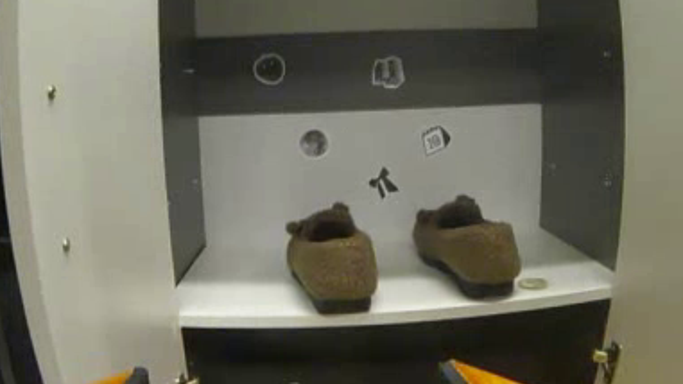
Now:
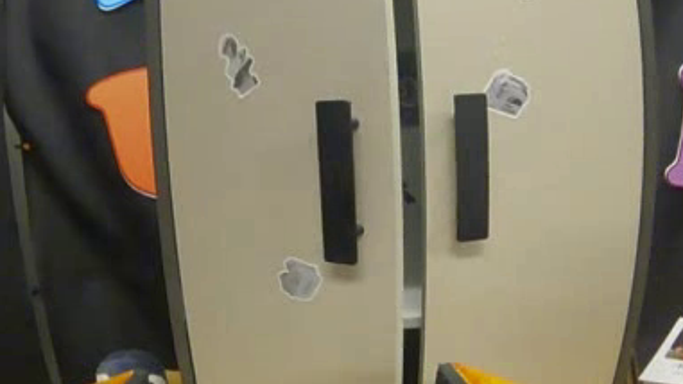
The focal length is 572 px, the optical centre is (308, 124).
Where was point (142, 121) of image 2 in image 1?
hidden
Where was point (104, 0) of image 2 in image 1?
out of view
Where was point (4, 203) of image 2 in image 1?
out of view
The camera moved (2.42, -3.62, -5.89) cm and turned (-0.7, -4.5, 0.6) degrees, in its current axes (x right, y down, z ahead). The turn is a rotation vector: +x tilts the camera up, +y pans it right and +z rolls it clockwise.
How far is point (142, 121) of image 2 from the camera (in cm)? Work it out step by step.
In image 1: hidden, so can't triangulate
Depth by eye ≈ 114.6 cm
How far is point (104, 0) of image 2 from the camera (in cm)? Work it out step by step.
In image 1: out of view, so can't triangulate
Depth by eye ≈ 114.8 cm
